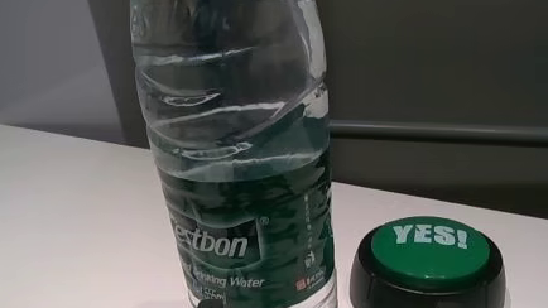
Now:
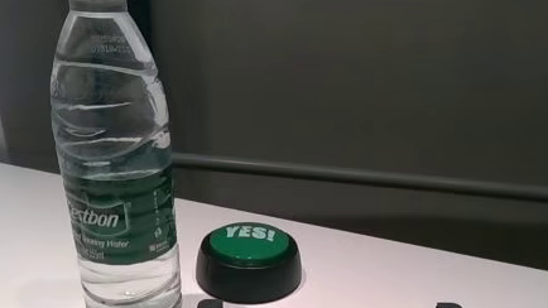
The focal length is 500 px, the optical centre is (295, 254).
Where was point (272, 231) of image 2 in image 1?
[462, 233]
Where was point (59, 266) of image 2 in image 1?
[171, 285]
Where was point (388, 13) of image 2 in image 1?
out of view
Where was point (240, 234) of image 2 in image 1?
[416, 238]
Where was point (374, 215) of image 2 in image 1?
[544, 184]
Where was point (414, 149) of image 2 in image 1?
out of view
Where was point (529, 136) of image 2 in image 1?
out of view
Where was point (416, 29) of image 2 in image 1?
out of view
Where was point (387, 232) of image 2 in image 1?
out of view
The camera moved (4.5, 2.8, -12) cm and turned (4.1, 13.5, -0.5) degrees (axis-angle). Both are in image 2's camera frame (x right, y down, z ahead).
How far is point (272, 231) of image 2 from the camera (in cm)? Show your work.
Same point in image 1: (462, 233)
Lens distortion: small
With the camera's turn undone = (462, 233) rotated by (-4.1, -13.5, 0.5) degrees = (338, 270)
Shift in x = 338 − 272 = 66 px
Pixels from centre = 338 − 295 = 43 px
Depth = (focal length × move right − pixels from centre × move ahead) ÷ shift = (500 × 4.5 − 43 × (-12)) ÷ 66 = (2250 − (-516)) ÷ 66 = 2766 ÷ 66 = 41.9 cm
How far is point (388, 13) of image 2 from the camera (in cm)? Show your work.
Same point in image 1: out of view, so can't triangulate
Depth by eye ≈ 79.3 cm
